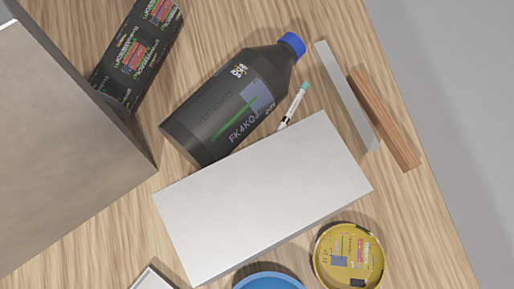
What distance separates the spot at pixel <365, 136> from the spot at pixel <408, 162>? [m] approximately 0.049 meters
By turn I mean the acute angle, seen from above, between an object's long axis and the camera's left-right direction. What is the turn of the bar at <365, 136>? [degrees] approximately 68°
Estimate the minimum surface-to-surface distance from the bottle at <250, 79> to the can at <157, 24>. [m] approximately 0.040 meters
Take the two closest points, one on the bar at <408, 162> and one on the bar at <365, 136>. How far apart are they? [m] approximately 0.006 meters
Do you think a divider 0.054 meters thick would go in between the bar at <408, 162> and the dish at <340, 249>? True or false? true
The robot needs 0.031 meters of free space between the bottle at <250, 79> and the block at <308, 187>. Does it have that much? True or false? false
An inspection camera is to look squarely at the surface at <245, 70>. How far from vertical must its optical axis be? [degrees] approximately 6°
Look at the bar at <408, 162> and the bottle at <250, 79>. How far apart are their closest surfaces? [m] approximately 0.054 meters
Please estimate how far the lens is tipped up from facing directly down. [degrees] approximately 18°
